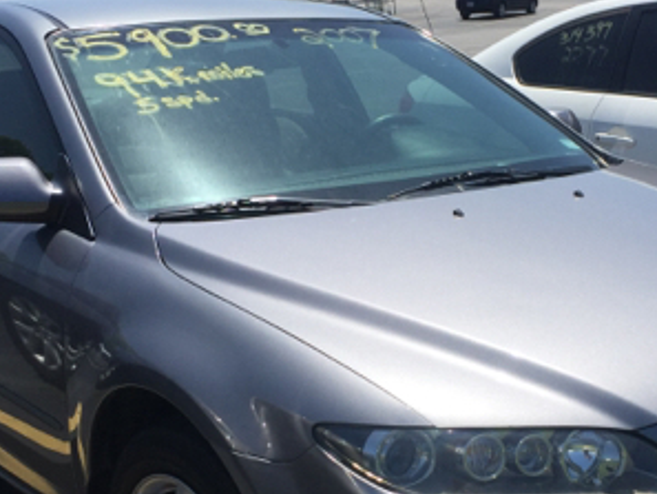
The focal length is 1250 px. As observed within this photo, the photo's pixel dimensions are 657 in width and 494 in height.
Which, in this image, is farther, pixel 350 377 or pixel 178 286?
pixel 178 286

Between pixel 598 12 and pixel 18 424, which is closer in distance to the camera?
pixel 18 424

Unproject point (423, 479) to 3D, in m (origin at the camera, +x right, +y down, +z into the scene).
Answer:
(0.17, 0.42, 2.23)

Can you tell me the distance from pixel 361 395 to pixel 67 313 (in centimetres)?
104

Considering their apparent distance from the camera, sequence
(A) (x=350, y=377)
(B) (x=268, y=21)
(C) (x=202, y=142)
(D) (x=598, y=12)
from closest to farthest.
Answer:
(A) (x=350, y=377)
(C) (x=202, y=142)
(B) (x=268, y=21)
(D) (x=598, y=12)

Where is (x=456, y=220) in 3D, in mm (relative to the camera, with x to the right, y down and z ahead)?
(318, -66, 3093)

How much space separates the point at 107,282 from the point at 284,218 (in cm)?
46

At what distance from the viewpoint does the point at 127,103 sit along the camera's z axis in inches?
135

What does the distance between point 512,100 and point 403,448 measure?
6.84 ft

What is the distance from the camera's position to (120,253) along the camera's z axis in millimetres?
3016

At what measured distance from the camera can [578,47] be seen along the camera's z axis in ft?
19.8

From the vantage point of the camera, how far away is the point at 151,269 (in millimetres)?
2909

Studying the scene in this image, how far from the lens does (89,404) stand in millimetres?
2968

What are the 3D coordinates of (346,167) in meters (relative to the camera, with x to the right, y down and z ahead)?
(0.05, -0.21, 3.43)

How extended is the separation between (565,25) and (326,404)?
13.8ft

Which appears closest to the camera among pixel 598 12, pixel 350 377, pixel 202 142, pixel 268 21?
pixel 350 377

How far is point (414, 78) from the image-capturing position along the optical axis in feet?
13.1

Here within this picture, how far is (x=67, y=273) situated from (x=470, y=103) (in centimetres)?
147

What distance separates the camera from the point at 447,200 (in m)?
3.25

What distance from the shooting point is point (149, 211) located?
3.11 meters

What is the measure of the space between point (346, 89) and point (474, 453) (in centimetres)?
179

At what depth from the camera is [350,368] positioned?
2.38 meters

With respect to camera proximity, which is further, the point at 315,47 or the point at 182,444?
the point at 315,47
